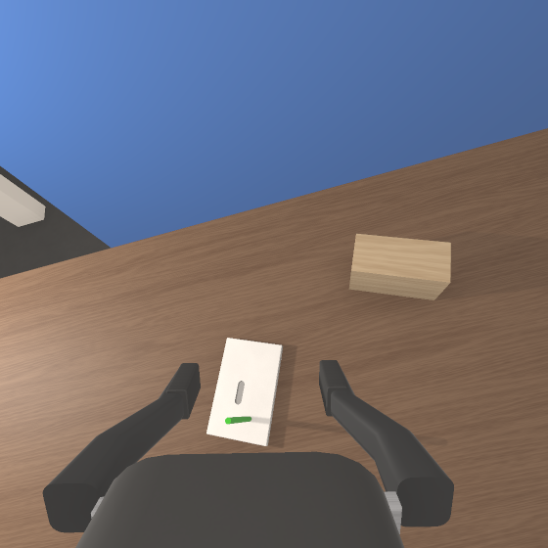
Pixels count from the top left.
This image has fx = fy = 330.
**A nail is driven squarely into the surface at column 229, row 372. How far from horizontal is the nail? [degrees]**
90

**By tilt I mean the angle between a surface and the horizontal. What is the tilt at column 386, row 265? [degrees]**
0

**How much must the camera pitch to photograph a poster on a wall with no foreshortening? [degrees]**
66

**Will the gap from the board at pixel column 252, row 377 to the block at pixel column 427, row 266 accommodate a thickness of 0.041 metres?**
yes

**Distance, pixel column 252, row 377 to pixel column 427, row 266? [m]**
0.186

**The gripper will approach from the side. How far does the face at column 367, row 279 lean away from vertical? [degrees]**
0

